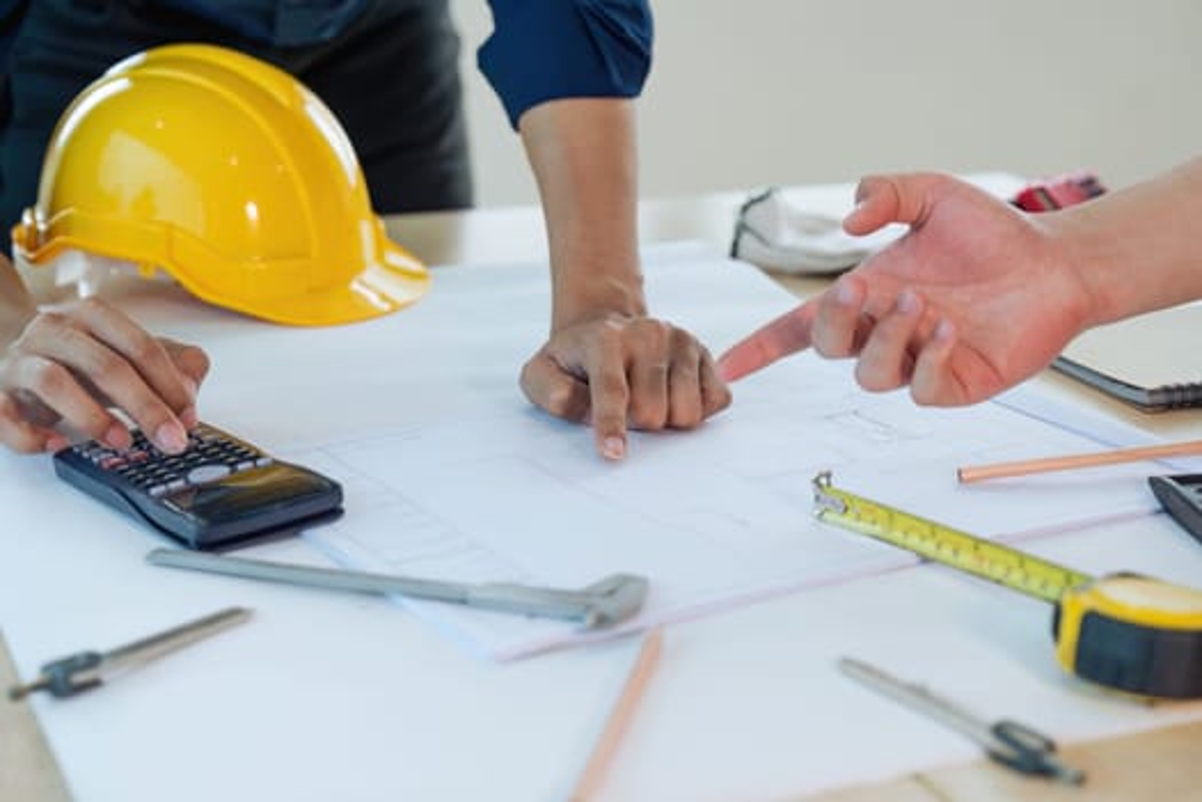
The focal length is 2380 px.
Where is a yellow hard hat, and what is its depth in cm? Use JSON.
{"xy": [218, 191], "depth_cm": 154.4}
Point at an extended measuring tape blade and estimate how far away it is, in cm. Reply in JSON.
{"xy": [944, 544], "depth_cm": 109.7}
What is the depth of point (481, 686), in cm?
100.1
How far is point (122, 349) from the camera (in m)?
1.248
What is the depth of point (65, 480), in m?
1.228
